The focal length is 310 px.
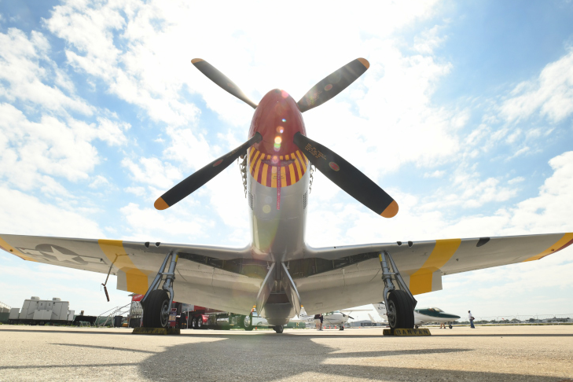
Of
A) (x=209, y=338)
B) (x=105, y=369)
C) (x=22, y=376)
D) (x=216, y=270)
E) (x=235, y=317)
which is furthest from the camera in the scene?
(x=235, y=317)

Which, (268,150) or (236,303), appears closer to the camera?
(268,150)

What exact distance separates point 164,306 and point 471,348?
18.7 feet

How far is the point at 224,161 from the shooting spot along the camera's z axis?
641 centimetres

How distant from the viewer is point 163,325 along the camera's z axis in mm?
6476

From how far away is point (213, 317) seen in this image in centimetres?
3009

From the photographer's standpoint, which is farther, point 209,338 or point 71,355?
point 209,338

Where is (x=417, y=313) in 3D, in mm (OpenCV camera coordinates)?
(13287, 12379, 31980)

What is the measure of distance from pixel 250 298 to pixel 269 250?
4.12 m

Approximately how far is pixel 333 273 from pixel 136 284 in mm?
6852

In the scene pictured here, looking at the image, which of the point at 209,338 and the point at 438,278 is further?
the point at 438,278

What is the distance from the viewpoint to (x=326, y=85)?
7102 mm

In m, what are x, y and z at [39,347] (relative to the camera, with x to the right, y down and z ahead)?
(-3.14, 1.99, 3.88)

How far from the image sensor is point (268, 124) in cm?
639

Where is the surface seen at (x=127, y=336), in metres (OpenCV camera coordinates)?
(-3.73, 3.39, 7.20)

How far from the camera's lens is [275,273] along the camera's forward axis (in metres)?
9.23

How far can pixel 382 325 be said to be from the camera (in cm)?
7952

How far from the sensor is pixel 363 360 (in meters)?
3.26

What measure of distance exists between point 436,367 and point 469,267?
9.21m

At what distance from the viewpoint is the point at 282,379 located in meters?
2.14

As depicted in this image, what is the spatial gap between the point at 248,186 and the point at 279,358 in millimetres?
4717

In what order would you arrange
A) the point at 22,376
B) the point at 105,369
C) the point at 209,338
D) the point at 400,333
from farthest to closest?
the point at 209,338, the point at 400,333, the point at 105,369, the point at 22,376

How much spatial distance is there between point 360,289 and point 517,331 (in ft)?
34.5
